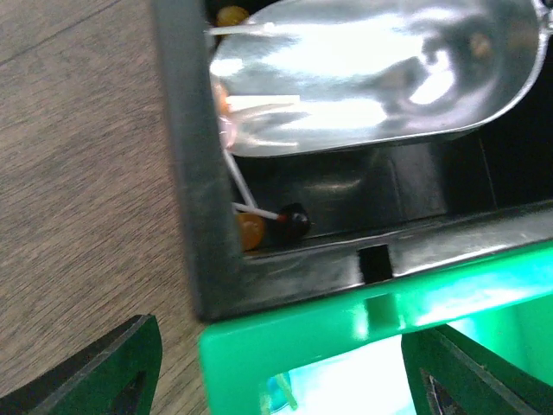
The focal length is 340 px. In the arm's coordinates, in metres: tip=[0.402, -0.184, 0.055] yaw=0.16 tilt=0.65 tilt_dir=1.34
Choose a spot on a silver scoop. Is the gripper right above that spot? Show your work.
Silver scoop: at (377, 71)
Going straight down, the gripper lands at: (282, 333)
Error right in the picture ≈ 0.036 m
Error up in the picture ≈ 0.087 m
Picture right, in the arm's axes = (cos(yaw), sin(yaw)) = (cos(0.16), sin(0.16)) = (0.987, 0.159)
Picture up, in the arm's axes = (-sin(yaw), cos(yaw)) = (-0.159, 0.987)
Move = error right × picture right + error up × picture up = 0.036 × (0.987, 0.159) + 0.087 × (-0.159, 0.987) = (0.022, 0.092) m
New position = tip + move = (0.402, -0.184) + (0.022, 0.092) = (0.424, -0.092) m
Length of the move = √(0.022² + 0.092²) = 0.095 m
Lined up (within 0.02 m)? 0.095 ≥ 0.02, so no
